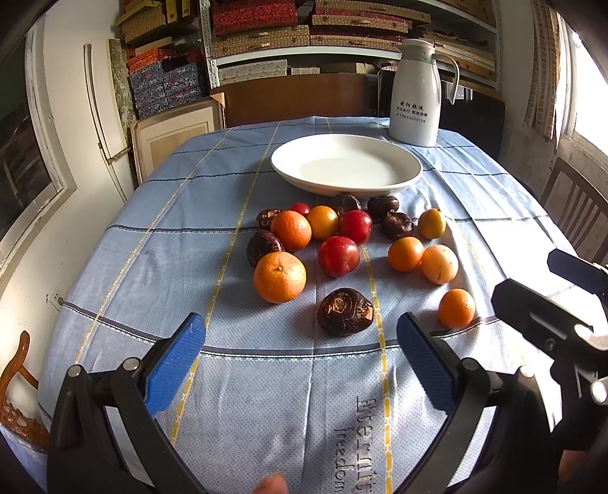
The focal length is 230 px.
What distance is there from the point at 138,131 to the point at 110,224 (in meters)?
1.19

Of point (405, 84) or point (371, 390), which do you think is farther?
point (405, 84)

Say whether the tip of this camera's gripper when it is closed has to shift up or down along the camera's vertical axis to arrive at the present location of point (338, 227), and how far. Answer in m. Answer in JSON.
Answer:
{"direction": "up", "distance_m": 0.061}

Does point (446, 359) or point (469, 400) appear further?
point (446, 359)

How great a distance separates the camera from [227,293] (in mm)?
227

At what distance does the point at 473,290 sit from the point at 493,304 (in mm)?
161

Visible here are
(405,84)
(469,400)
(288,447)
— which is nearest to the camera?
(469,400)

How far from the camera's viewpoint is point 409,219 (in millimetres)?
267

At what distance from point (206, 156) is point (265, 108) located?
0.84 metres

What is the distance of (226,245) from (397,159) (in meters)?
0.35

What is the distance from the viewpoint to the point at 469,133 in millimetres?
1094

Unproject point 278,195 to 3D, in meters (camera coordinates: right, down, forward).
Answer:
(-0.034, -0.085, 0.354)

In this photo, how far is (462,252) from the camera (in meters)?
0.24

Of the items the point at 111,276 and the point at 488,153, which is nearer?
the point at 111,276

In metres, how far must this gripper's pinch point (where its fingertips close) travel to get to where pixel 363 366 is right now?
0.08

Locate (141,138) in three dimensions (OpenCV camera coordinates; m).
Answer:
(-0.989, -0.698, 1.080)

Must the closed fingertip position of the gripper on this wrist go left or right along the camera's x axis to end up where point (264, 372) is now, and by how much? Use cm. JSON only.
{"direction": "left", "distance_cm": 2.8}

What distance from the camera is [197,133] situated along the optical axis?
112.5cm

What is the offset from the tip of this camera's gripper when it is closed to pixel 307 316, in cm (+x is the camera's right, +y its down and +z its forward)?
(0.7, 2.4, 7.3)

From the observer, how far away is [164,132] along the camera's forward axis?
1090 mm

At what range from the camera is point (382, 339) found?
0.18 m

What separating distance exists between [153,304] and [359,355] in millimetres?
216

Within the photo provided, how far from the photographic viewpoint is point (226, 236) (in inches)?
11.48

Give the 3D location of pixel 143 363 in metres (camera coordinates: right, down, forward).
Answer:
(-0.059, 0.042, 0.065)

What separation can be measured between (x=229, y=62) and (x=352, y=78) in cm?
69.6

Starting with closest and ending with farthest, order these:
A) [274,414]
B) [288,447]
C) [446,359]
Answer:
[446,359] → [288,447] → [274,414]

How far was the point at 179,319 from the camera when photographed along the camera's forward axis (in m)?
0.20
